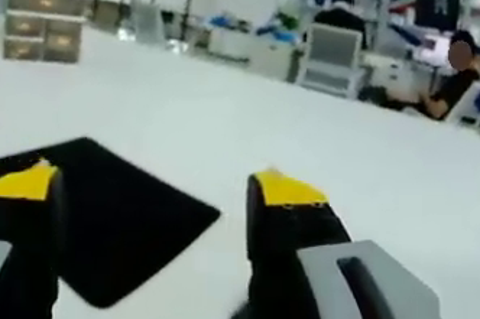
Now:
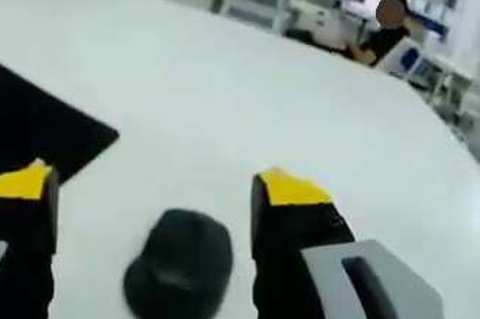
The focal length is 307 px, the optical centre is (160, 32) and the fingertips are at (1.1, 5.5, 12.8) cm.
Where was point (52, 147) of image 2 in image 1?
[161, 226]
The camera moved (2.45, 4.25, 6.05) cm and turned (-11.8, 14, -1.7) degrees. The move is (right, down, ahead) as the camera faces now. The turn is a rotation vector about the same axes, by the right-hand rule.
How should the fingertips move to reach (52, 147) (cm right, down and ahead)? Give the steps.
Same point in image 1: (161, 226)
Lens distortion: too large to triangulate
Depth by eye ≈ 25.6 cm
Right of the camera ≈ -9.9 cm
Down from the camera ≈ 10.6 cm
Offset = (right, down, depth) - fingertips = (-9.9, 10.6, 25.6) - (1.1, 5.5, 12.8) = (-11.0, 5.1, 12.8) cm
Would the fingertips close on that exact spot? no
